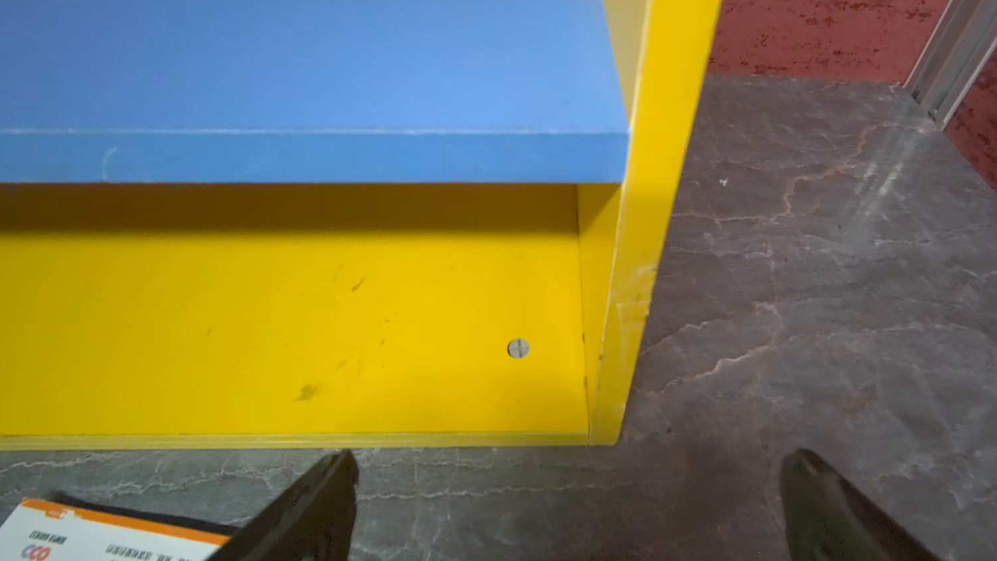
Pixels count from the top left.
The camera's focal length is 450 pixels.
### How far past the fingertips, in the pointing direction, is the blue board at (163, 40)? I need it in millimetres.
58

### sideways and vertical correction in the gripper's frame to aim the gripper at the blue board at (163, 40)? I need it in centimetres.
left 10.2, up 7.6

